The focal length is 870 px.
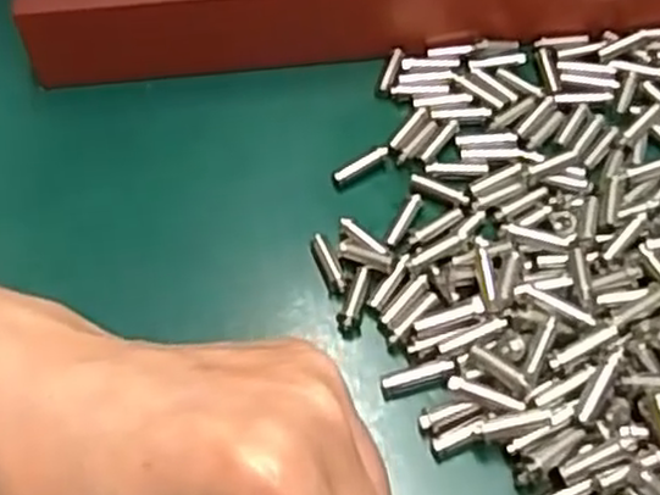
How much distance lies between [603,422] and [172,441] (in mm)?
118

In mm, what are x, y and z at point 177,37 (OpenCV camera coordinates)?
(-54, -76, 308)

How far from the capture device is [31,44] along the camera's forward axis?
0.994 feet

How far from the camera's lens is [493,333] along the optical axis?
25.1 centimetres

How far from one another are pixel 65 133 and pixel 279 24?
0.290 ft

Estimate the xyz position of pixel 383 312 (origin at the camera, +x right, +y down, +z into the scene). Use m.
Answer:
(0.017, 0.019, 0.265)

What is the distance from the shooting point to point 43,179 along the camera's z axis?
31.2cm

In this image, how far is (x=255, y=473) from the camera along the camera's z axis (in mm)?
172

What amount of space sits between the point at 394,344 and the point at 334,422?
74 millimetres

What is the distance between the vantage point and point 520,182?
0.938 feet

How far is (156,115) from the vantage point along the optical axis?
322 millimetres

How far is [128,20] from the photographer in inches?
11.72

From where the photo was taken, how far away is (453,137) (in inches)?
11.75

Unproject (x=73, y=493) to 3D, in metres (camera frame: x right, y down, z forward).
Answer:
(-0.053, 0.050, 0.187)

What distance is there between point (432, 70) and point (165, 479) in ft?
0.63

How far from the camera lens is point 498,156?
11.58 inches
